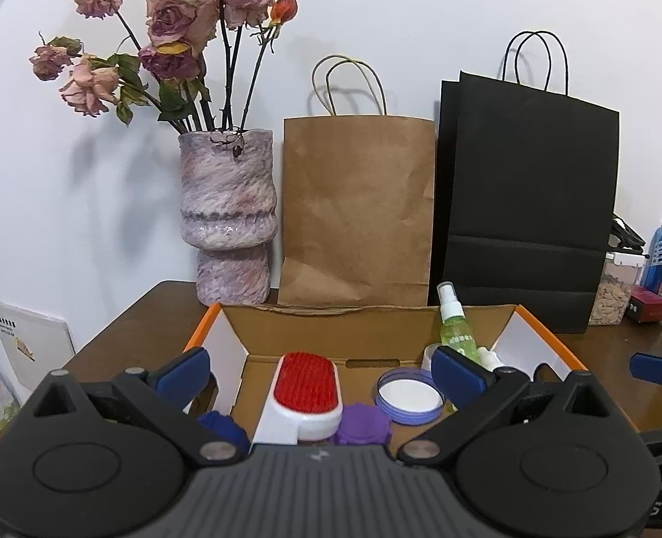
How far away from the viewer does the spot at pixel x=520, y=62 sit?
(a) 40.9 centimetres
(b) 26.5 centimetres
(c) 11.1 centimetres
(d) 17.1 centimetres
(a)
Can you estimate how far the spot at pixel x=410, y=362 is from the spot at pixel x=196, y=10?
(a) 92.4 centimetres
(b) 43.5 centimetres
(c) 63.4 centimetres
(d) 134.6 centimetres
(b)
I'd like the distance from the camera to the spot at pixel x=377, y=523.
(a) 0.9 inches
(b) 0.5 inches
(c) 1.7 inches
(c)
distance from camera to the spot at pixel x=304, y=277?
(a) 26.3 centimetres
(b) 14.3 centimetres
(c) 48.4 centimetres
(c)
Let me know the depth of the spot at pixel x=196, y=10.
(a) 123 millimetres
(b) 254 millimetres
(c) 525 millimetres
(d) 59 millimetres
(b)
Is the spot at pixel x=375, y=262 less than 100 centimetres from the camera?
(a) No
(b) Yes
(b)
